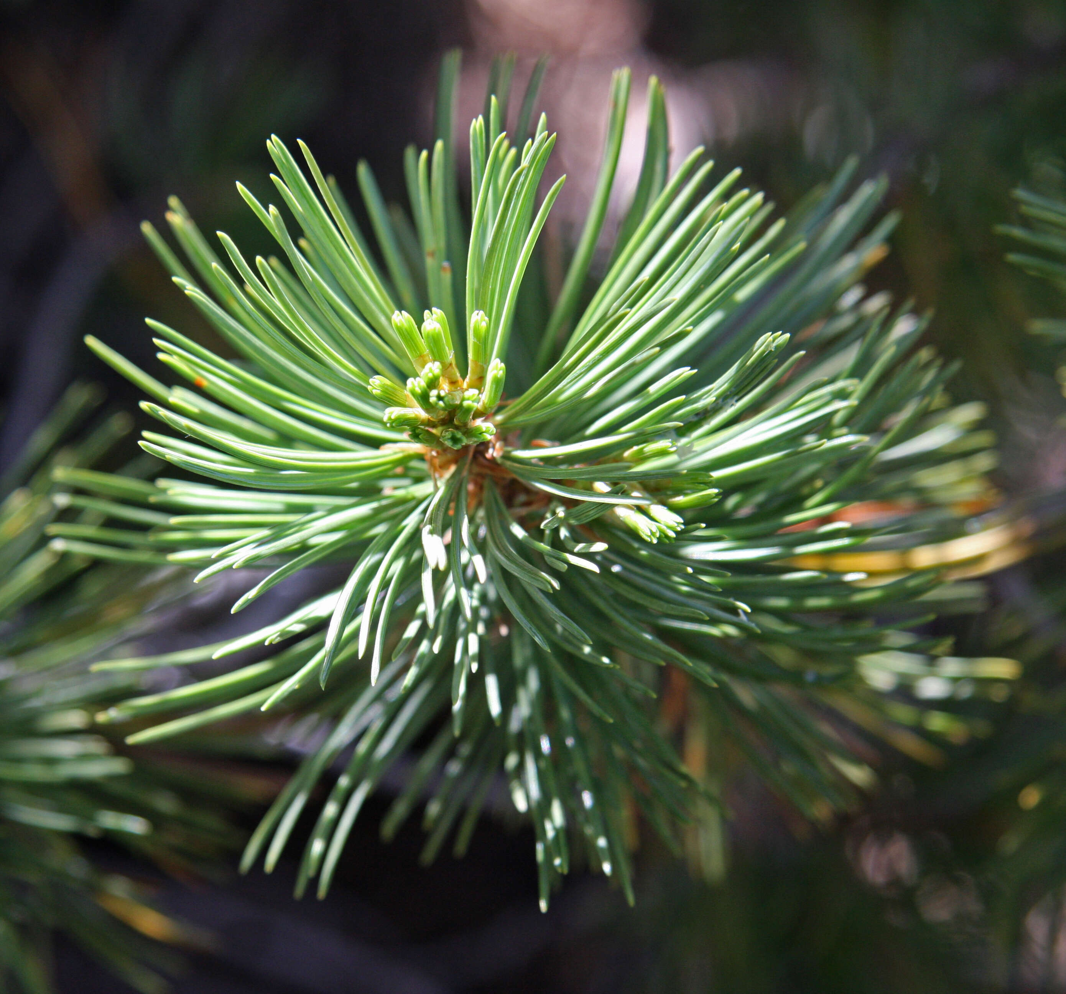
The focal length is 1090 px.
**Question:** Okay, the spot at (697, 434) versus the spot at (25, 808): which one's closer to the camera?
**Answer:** the spot at (697, 434)

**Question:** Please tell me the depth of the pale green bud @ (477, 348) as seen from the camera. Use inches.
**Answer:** 4.2 inches

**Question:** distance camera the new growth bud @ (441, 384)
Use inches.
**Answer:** 4.3 inches

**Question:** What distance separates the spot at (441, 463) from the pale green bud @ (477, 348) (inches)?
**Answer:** 0.6 inches

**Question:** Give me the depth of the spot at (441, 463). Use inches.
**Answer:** 4.5 inches

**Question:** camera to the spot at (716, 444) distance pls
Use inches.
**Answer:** 4.5 inches

